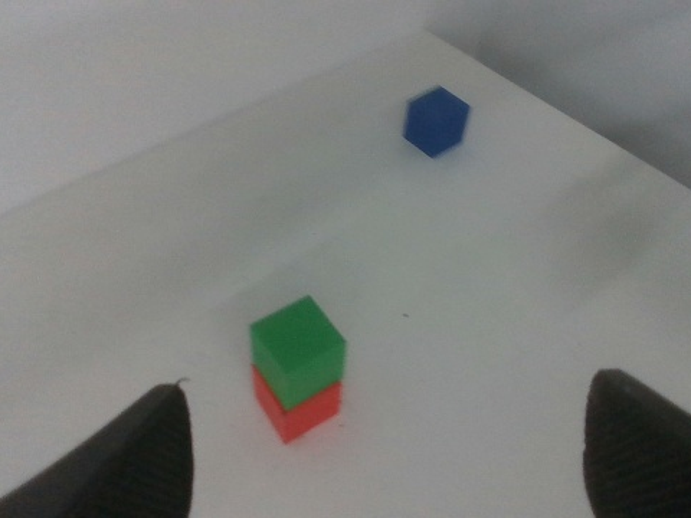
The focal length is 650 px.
**Distance from camera: which is greater, the green cube near column 300, row 344 or the blue cube near column 438, row 110?**
the blue cube

**the blue cube near column 438, row 110 how wide
Use centimetres.**
about 7.2 cm

